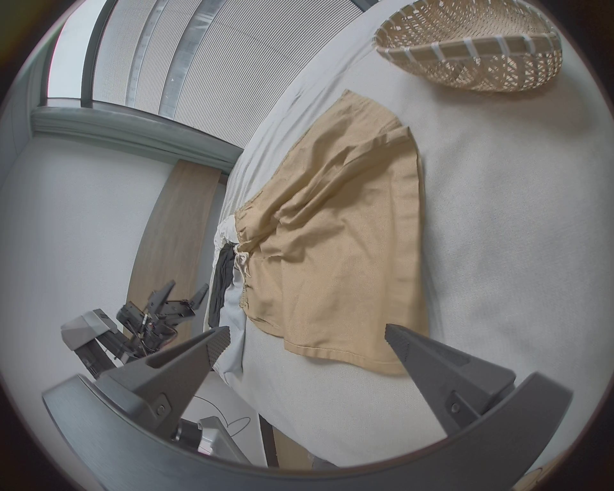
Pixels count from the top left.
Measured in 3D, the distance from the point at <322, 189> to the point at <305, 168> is eight centimetres.
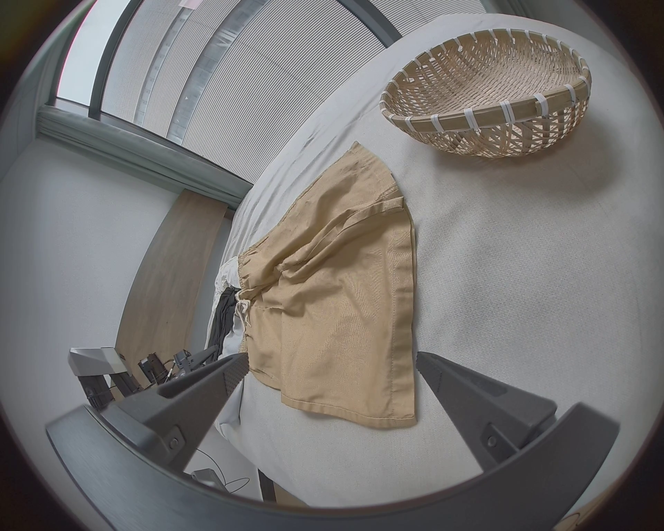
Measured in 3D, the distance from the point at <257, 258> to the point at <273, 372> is twenty-nine centimetres.
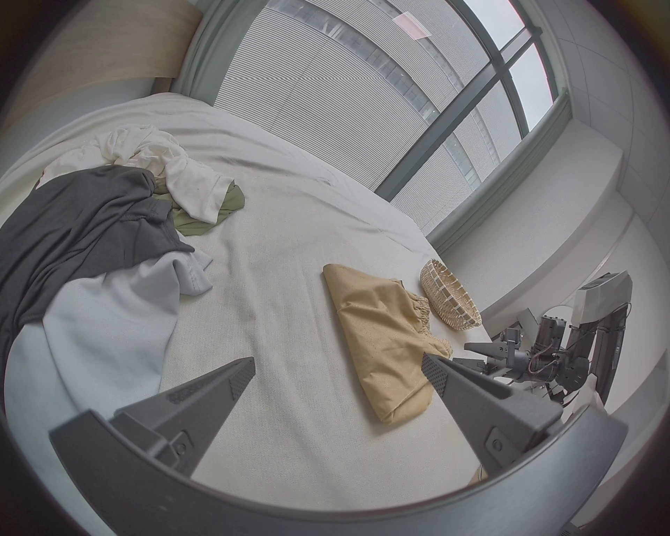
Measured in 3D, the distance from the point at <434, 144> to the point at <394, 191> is forty-seven centimetres.
